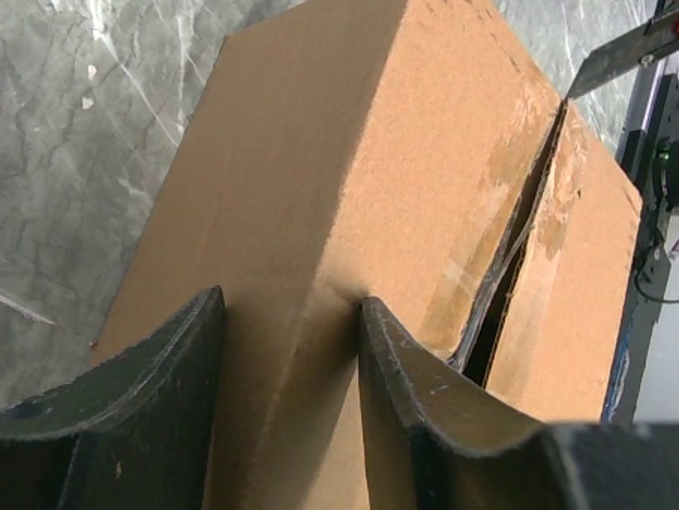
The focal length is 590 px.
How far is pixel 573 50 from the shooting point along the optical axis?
44.3cm

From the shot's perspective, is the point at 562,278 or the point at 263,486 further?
the point at 562,278

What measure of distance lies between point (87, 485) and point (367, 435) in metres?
0.062

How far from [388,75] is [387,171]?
2.4 centimetres

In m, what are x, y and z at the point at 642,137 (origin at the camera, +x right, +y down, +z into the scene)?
(0.272, -0.106, 0.533)

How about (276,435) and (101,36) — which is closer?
(276,435)

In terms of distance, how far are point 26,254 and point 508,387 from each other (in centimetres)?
15.9

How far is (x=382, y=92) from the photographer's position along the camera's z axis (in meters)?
0.145

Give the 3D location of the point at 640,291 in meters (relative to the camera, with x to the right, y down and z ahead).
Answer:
(0.265, 0.032, 0.527)

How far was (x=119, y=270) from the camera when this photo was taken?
0.669 ft

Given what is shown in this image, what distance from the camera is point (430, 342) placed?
0.165 m

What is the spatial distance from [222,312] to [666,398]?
59.3 centimetres

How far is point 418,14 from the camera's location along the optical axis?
0.152 meters

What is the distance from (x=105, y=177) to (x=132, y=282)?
0.123ft

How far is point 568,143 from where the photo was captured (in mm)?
206

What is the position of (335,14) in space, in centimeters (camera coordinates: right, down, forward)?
(-0.1, -7.2, 17.3)

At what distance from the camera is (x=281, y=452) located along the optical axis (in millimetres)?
128

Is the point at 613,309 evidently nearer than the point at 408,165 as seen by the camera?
No

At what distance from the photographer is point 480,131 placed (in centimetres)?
17.4

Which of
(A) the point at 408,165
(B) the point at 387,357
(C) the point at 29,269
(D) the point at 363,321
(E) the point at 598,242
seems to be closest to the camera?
(B) the point at 387,357

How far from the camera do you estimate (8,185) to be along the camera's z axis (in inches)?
6.99

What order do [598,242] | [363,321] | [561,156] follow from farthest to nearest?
[598,242] → [561,156] → [363,321]

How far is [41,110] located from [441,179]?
0.129m
